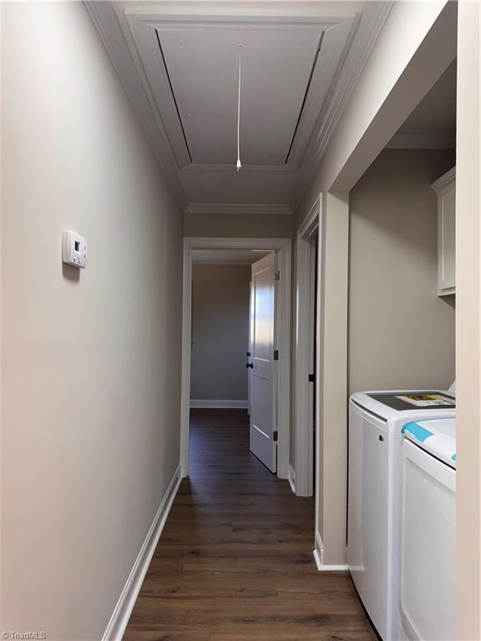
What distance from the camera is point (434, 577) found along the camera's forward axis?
3.99ft

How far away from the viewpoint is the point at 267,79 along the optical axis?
1700 mm

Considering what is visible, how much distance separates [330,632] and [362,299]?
5.17ft

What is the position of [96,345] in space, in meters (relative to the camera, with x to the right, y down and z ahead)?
(-0.50, 0.09, 1.37)

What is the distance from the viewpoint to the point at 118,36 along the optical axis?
4.63 ft

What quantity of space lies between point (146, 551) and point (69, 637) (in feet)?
3.38

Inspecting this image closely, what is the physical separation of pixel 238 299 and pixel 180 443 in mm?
3463

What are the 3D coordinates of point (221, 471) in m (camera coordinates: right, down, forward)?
(-0.17, 1.38, 3.58)

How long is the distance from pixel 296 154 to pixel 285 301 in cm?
135

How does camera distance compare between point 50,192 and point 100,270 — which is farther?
point 100,270

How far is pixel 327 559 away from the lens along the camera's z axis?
213 cm

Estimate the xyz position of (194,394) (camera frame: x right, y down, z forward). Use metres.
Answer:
(-0.76, 1.22, 6.44)

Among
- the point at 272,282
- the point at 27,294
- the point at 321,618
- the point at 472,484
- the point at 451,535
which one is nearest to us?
the point at 472,484

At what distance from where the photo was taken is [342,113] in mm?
1829

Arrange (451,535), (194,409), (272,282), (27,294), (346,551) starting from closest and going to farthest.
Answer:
1. (27,294)
2. (451,535)
3. (346,551)
4. (272,282)
5. (194,409)

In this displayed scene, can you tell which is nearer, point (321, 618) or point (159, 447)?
point (321, 618)

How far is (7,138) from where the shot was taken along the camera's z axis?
831mm

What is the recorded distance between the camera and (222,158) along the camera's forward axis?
2.52 meters

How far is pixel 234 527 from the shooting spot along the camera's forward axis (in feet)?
8.47

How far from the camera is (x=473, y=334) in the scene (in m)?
0.75

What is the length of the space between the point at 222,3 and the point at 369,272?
1.41m

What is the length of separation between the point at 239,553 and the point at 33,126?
232 cm

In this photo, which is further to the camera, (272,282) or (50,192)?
(272,282)
